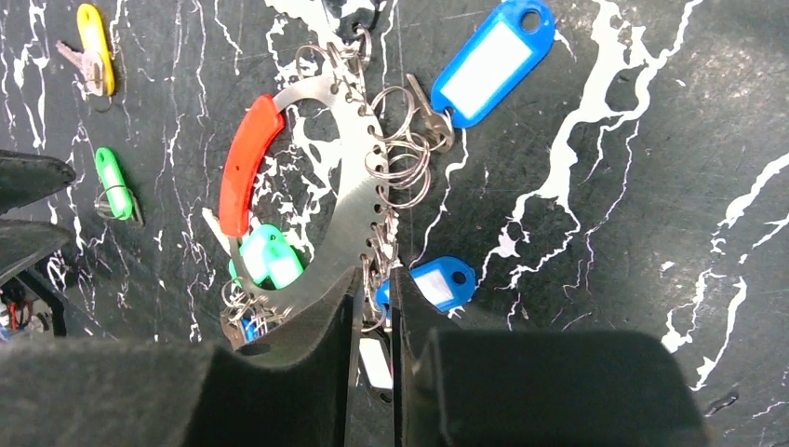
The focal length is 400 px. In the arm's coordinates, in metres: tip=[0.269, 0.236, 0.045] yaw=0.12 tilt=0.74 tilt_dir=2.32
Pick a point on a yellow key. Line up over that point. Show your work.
Yellow key: at (88, 18)
Where the gripper would land: (410, 249)
Error right in the picture ≈ -0.198 m
Error up in the picture ≈ 0.109 m
Picture right, in the arm's axes = (cos(yaw), sin(yaw)) = (cos(0.12), sin(0.12)) = (0.993, 0.120)
Picture up, in the arm's axes = (-sin(yaw), cos(yaw)) = (-0.120, 0.993)
Move = error right · picture right + error up · picture up = -0.198 · (0.993, 0.120) + 0.109 · (-0.120, 0.993) = (-0.210, 0.084) m
New position = tip + move = (0.269, 0.236) + (-0.210, 0.084) = (0.059, 0.320) m
Length of the move = √((-0.210)² + 0.084²) = 0.226 m
Lined up before the move (within 0.02 m)? 0.226 ≥ 0.02, so no
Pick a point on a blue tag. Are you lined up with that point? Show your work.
Blue tag: at (505, 50)
Where the gripper would land: (410, 249)
Error right in the picture ≈ 0.037 m
Error up in the picture ≈ 0.077 m
Picture right, in the arm's axes = (cos(yaw), sin(yaw)) = (cos(0.12), sin(0.12)) = (0.993, 0.120)
Picture up, in the arm's axes = (-sin(yaw), cos(yaw)) = (-0.120, 0.993)
Move = error right · picture right + error up · picture up = 0.037 · (0.993, 0.120) + 0.077 · (-0.120, 0.993) = (0.028, 0.081) m
New position = tip + move = (0.269, 0.236) + (0.028, 0.081) = (0.297, 0.317) m
Length of the move = √(0.028² + 0.081²) = 0.086 m
Lined up (within 0.02 m)? 0.086 ≥ 0.02, so no
